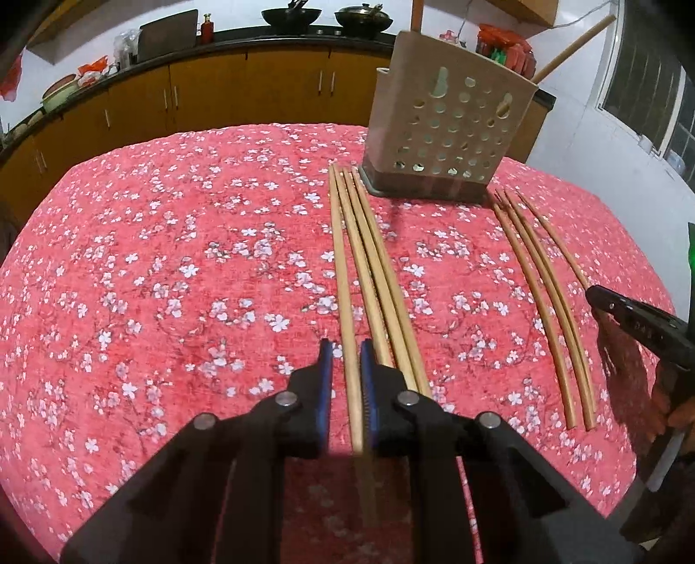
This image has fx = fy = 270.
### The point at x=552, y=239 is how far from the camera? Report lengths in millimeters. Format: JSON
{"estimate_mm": 240}

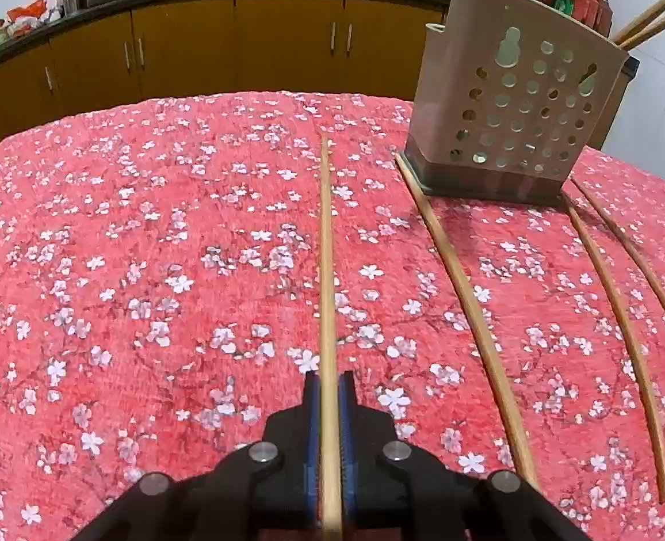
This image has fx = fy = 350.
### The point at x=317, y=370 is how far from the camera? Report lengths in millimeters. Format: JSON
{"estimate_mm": 133}

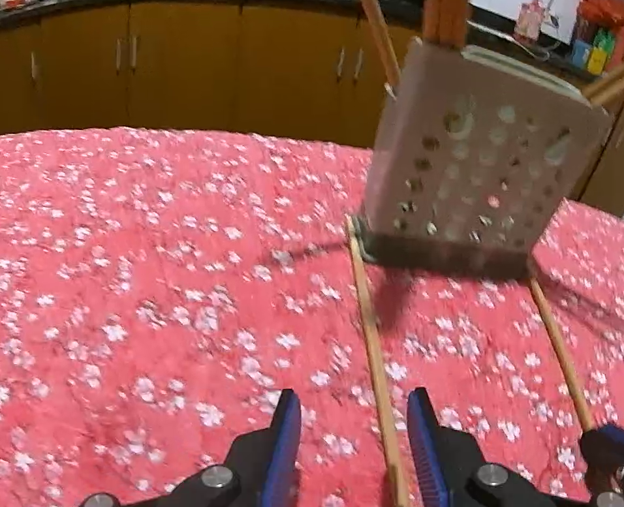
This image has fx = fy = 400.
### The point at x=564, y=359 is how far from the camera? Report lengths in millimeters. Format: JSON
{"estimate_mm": 211}

